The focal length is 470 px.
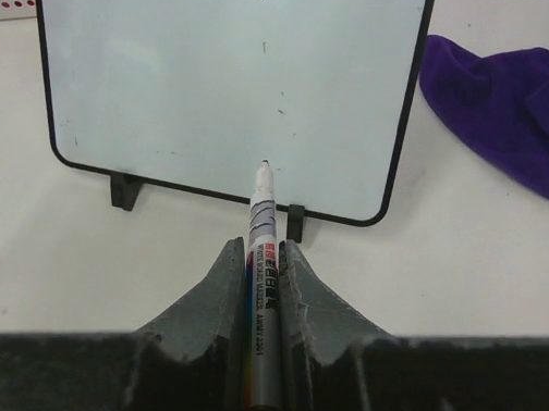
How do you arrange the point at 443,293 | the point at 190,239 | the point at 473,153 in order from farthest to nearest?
the point at 473,153
the point at 190,239
the point at 443,293

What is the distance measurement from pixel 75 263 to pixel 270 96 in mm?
215

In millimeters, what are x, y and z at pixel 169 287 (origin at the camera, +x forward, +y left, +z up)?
(381, 85, -66)

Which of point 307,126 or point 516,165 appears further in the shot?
point 516,165

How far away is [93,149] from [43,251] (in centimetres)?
9.8

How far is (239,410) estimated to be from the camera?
0.094 meters

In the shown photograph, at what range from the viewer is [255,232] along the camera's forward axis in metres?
0.157

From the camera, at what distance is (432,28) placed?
0.529 m

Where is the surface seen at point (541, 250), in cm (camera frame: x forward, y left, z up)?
(38.9, -22.0, -3.7)

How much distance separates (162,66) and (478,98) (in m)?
0.298

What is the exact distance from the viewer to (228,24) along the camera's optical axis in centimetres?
33.2

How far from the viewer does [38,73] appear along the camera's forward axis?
1.669ft

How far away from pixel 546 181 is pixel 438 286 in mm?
137

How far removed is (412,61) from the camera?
0.313 metres

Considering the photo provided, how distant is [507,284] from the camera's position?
37.5 cm

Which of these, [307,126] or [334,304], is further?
[307,126]

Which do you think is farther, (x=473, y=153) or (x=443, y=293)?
(x=473, y=153)

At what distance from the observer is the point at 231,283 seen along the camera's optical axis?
104mm

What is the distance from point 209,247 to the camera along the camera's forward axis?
398 millimetres

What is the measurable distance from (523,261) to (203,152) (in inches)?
10.82

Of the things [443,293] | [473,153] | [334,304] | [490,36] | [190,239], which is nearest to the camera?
[334,304]

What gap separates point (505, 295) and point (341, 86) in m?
0.209

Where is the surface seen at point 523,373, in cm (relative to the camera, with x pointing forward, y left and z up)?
(3.3, -1.7, -1.2)
